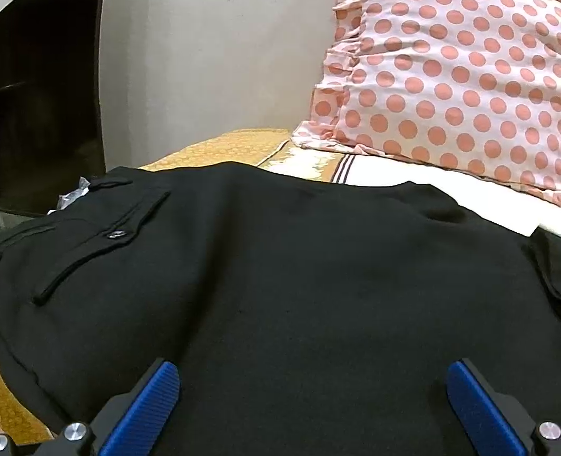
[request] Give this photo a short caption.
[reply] Black garment spread before a gripper
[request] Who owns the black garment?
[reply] I can't tell from the photo who owns it.
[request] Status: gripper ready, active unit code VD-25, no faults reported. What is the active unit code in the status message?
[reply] The active unit code is VD-25.
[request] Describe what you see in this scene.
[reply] A large black garment is spread out in front of the gripper, over a white and golden-yellow cover. Behind it is white fabric with salmon-pink polka dots, against a plain grey wall. The two blue fingers of the gripper show at the bottom corners.
[request] Let me know the depth of the spot at pixel (397, 165). Use inches. Just the number.
[reply] 17.0
[request] Guess how far the pants at (316, 310) is from the lens. Use inches. Just the number.
[reply] 5.6
